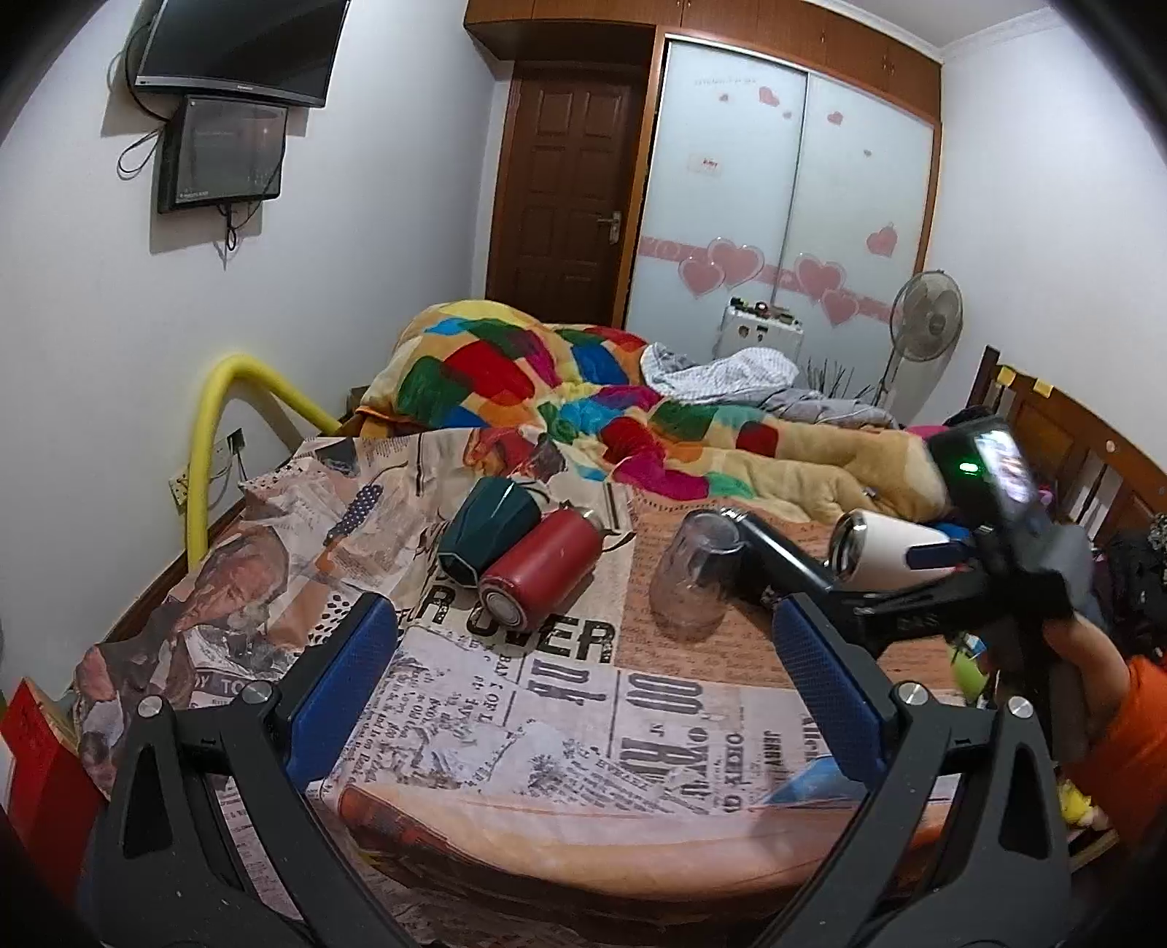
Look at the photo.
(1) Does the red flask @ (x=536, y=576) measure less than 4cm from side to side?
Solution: No
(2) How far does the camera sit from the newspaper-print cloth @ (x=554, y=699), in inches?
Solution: About 11.6in
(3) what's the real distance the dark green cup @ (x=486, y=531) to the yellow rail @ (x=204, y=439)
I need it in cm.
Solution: About 103.5cm
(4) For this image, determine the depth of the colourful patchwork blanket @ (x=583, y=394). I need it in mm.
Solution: About 977mm
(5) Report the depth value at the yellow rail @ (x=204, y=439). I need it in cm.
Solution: About 85.2cm
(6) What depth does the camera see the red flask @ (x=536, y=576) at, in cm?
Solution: About 33.4cm
